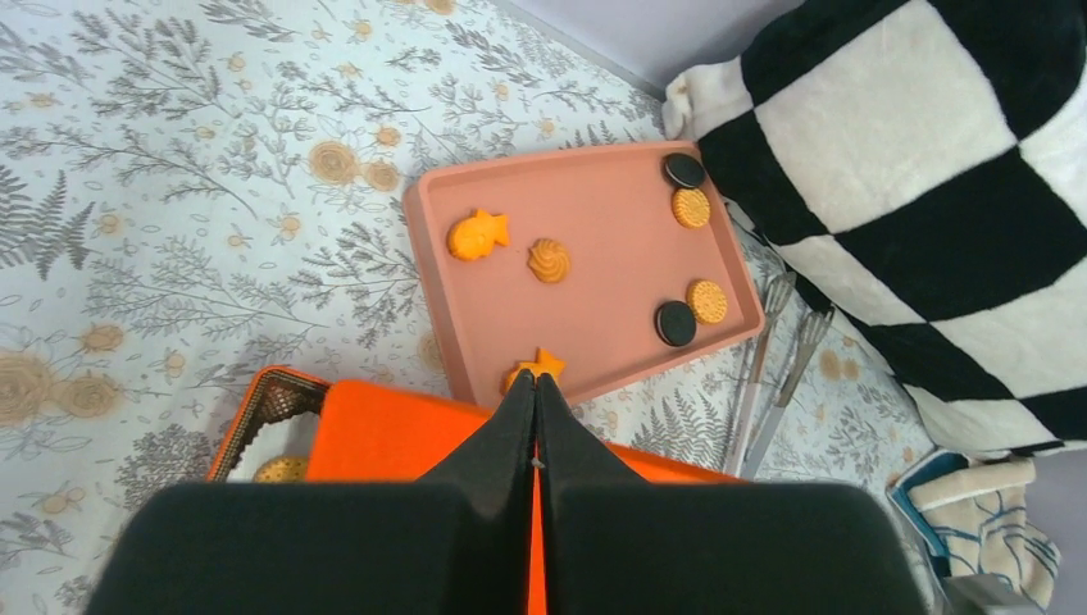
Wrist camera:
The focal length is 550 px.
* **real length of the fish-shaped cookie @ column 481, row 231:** 2.3 inches
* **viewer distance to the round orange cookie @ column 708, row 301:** 22.7 inches
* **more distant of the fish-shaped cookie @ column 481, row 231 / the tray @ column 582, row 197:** the tray
